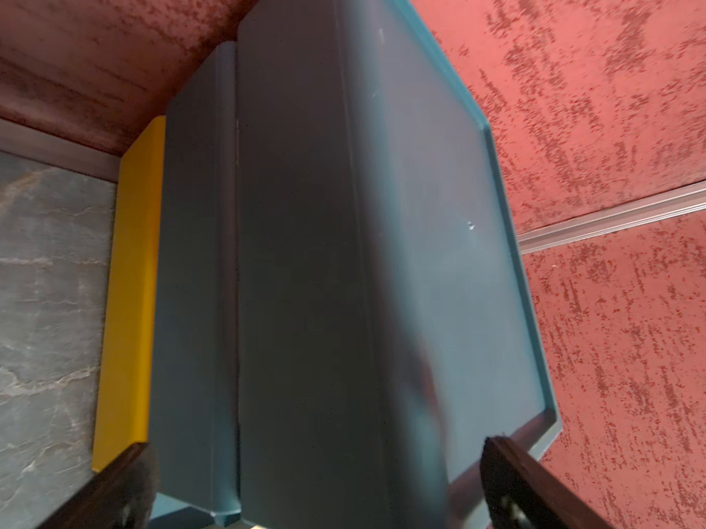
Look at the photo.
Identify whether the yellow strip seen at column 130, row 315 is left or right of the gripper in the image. Left
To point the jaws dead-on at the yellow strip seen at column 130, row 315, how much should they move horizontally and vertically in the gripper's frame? Left 0.111 metres and down 0.031 metres
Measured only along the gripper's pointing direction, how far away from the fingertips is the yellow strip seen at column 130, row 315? 0.105 metres
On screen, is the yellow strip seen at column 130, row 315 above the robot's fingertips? Yes
